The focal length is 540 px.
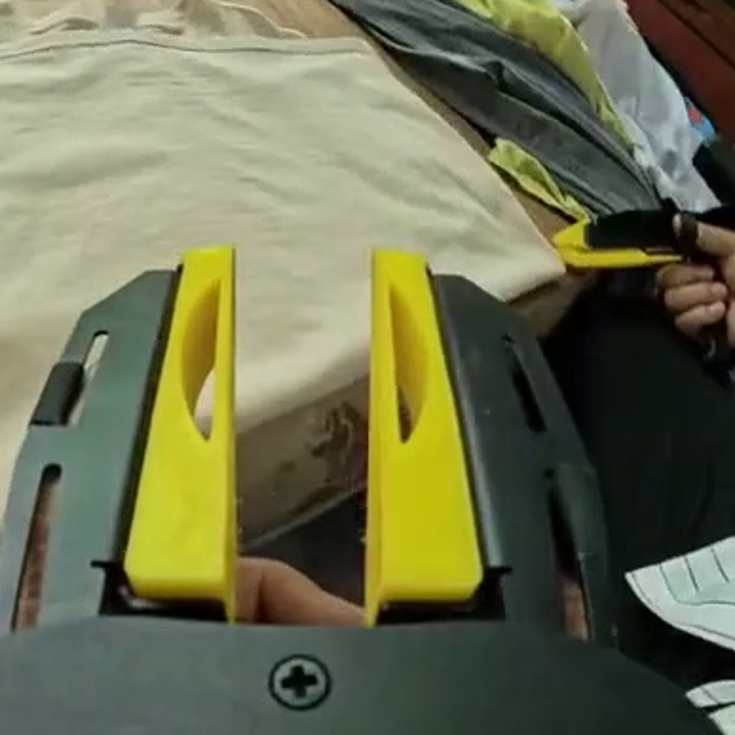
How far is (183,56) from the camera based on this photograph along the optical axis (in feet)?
1.39

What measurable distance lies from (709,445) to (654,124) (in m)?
0.55

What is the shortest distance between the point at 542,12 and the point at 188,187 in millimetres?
576

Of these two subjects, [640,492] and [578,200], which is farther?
[578,200]

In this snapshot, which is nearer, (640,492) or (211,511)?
(211,511)

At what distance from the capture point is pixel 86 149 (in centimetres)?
32.3

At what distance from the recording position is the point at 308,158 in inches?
17.14

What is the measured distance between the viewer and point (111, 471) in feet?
0.24

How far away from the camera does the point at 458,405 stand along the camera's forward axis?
3.53 inches

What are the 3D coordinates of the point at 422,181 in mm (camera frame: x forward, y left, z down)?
(491, -56, -175)

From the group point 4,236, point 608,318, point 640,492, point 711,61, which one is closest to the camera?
point 4,236

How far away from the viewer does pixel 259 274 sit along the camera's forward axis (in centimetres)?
34.4

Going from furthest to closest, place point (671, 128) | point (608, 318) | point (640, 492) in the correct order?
point (671, 128)
point (608, 318)
point (640, 492)

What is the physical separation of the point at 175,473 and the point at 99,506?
0.47 inches

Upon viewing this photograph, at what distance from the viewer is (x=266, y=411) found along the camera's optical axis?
11.58 inches

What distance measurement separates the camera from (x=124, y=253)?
11.93 inches

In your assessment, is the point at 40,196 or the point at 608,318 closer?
the point at 40,196

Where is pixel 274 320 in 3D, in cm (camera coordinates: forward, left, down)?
(33.2, 5.8, -2.9)

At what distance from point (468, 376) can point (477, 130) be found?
64.2cm

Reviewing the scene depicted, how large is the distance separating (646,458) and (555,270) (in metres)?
0.20

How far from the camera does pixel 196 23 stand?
1.542ft

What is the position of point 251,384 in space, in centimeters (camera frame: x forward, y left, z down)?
(29.6, 6.4, 1.0)

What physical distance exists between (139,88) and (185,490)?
16.65 inches
